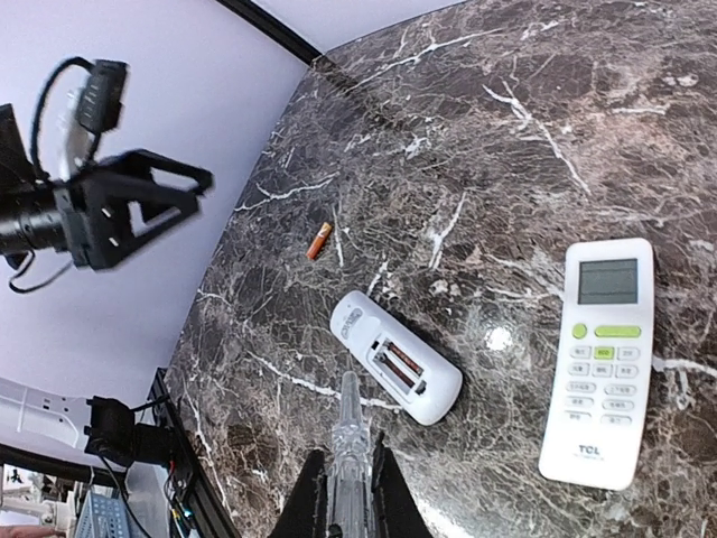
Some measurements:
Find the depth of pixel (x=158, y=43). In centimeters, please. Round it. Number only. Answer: 56
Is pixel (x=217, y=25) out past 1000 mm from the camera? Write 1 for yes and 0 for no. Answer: 0
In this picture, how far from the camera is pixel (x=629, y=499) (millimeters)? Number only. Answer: 140
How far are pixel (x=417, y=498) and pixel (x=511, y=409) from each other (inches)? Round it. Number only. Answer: 4
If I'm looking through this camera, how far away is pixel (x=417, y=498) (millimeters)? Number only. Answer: 232
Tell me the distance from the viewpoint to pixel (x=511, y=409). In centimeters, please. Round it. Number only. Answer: 21
